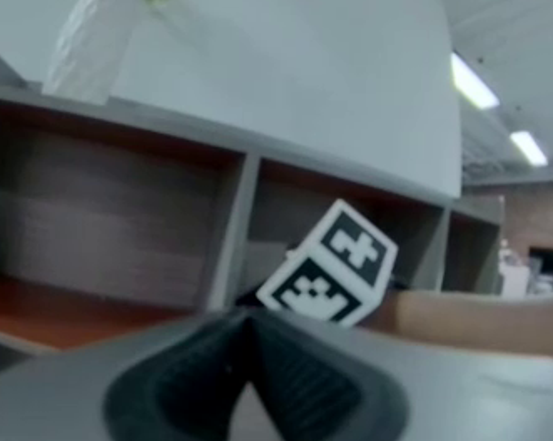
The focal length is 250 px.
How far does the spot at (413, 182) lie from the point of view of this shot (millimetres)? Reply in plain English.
I'd estimate 518 millimetres.
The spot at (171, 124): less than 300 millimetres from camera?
yes
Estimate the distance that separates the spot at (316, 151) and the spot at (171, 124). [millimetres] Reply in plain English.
About 270 millimetres, straight-line.
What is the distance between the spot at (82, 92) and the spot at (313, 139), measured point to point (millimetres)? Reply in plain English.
About 334 millimetres apart.
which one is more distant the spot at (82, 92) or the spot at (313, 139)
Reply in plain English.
That would be the spot at (313, 139).
